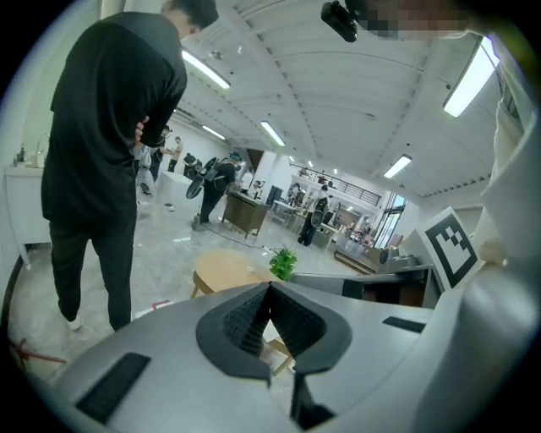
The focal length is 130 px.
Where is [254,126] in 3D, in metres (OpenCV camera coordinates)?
(-0.516, -3.087, 3.721)

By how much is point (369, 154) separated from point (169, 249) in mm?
4422

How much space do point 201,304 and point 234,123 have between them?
209.75 inches

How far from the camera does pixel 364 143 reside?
225.5cm

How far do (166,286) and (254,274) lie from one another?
85.6 cm

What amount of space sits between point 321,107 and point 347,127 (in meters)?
0.68

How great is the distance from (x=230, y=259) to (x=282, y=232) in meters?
3.18

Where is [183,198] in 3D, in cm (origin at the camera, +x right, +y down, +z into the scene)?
(-209.8, -48.4, 270.7)

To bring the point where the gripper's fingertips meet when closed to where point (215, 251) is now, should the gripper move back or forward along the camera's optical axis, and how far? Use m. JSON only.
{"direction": "forward", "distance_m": 0.903}

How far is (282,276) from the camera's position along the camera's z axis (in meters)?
0.83

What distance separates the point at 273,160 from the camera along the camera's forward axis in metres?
5.03

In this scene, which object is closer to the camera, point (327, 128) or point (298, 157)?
point (327, 128)

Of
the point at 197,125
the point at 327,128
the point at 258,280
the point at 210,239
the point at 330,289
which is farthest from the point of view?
the point at 197,125

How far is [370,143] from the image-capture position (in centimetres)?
213.8

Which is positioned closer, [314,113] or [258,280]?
[258,280]

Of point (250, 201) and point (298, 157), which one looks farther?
point (298, 157)

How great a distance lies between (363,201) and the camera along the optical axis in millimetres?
4397

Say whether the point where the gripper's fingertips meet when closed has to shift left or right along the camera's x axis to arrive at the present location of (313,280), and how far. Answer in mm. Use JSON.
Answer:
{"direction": "right", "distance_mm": 28}

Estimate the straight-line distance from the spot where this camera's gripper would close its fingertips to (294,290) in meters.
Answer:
0.03

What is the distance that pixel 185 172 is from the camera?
3510mm

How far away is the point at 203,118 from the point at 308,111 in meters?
4.23

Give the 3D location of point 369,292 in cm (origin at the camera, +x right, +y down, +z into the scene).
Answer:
(7.3, 5.5, 7.2)

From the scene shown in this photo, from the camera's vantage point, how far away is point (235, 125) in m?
4.03

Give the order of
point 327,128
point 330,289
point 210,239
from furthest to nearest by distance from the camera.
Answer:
point 327,128
point 210,239
point 330,289

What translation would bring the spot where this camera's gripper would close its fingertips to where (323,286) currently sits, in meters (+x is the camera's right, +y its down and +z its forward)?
(0.034, 0.001, -0.019)

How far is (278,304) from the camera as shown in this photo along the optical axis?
0.09 metres

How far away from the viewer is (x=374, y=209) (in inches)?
166.97
